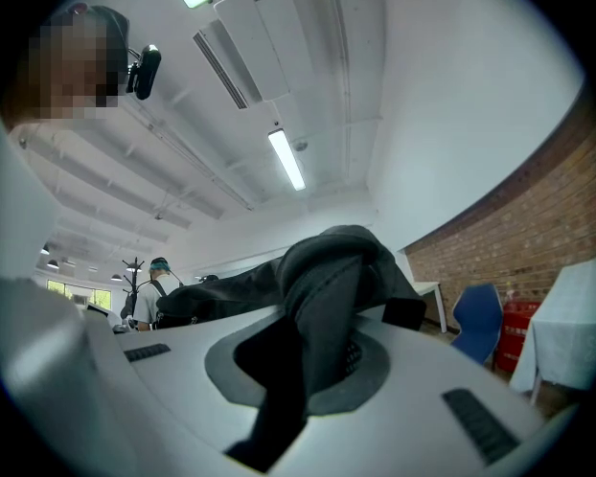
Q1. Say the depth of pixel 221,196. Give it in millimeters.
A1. 3177 mm

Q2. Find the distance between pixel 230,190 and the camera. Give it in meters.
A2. 2.814 m

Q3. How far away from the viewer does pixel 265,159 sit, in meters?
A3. 2.366 m

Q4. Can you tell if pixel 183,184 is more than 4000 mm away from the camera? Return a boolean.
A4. False

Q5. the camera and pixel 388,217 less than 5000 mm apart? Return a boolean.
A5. True

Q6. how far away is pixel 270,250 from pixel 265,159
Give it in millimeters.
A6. 1917 mm

